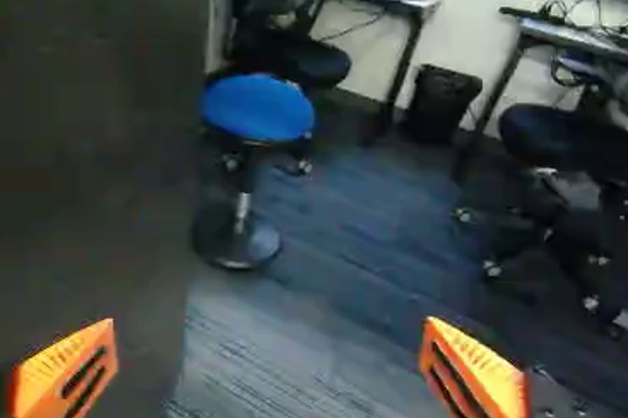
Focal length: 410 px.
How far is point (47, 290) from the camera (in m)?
0.341
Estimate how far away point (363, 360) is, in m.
1.187
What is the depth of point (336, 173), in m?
2.067
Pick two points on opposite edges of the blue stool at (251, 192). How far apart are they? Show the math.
Physical span ≈ 59.7 cm
Opposite edges: (246, 269), (261, 74)
Span in pixels = √((261 − 246)² + (269 − 74)²) = 196 px
